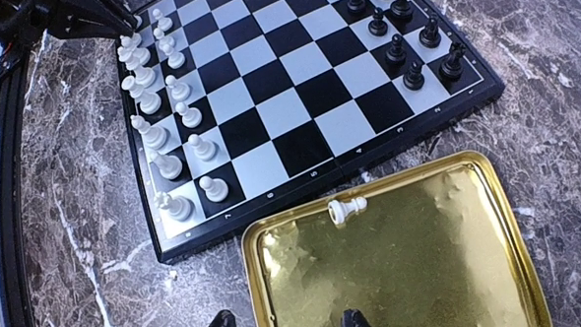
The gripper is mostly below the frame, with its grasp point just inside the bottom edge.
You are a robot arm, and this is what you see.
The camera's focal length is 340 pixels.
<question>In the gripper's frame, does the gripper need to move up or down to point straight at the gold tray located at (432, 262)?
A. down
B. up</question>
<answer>A.</answer>
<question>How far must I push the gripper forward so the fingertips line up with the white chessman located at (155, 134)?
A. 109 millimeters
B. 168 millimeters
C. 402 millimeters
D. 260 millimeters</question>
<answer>B.</answer>
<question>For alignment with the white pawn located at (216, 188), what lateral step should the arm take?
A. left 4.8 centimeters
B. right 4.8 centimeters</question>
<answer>A.</answer>
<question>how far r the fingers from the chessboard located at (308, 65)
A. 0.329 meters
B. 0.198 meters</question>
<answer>B.</answer>
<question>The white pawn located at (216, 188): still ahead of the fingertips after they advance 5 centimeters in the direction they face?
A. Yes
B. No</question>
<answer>A.</answer>
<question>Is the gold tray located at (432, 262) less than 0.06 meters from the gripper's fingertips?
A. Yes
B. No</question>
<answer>B.</answer>
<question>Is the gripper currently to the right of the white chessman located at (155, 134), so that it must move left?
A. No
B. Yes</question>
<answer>B.</answer>
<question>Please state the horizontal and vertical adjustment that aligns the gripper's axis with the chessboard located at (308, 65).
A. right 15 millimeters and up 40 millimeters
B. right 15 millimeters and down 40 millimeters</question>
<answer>A.</answer>
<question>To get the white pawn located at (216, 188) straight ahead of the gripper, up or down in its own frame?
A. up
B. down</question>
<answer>B.</answer>
